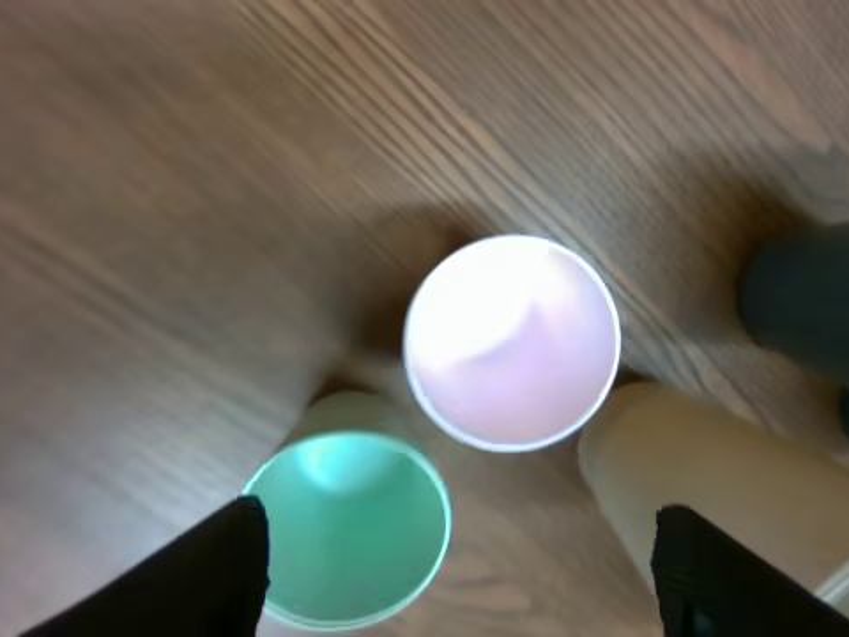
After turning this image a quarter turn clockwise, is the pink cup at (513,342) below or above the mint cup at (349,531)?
below
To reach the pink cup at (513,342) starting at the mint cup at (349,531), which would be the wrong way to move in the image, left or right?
left
